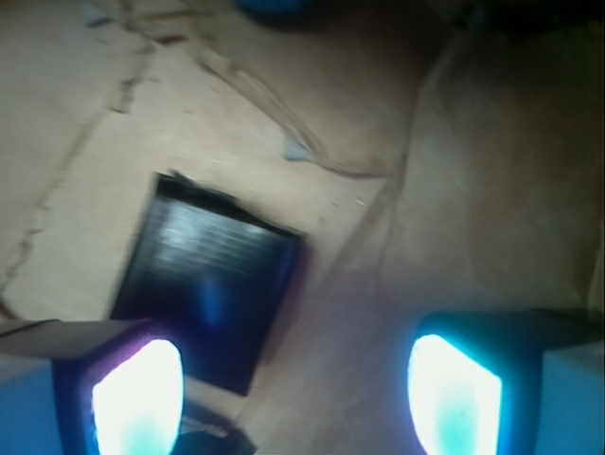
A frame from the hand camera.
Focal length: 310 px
Depth of the black box seen at (210, 276) from the viewer (inches)? Answer: 3.2
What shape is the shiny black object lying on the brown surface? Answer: It is roughly rectangular.
Find the distance between pixel (405, 432) and the camera. (in inches) Answer: 4.1
How much distance separates the camera from pixel (389, 196) (inches)? Answer: 3.9
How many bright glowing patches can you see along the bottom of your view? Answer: There are two bright glowing patches.
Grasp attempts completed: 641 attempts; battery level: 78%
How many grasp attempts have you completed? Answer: 641 attempts.
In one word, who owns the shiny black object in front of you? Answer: Unknown.
